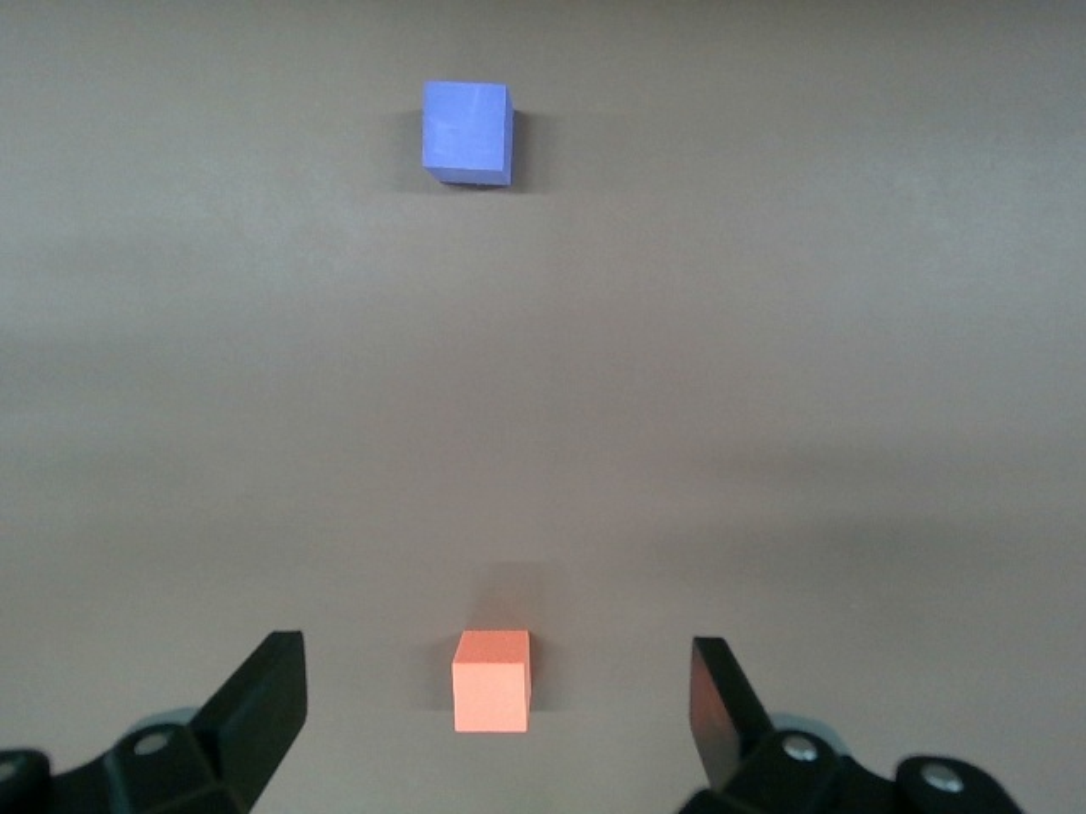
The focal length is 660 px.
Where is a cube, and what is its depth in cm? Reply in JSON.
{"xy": [492, 669], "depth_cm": 54.8}
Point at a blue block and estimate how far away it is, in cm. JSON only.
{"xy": [465, 114], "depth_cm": 47.5}
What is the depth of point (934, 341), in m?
0.546
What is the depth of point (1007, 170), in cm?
52.3
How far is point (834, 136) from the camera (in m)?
0.522
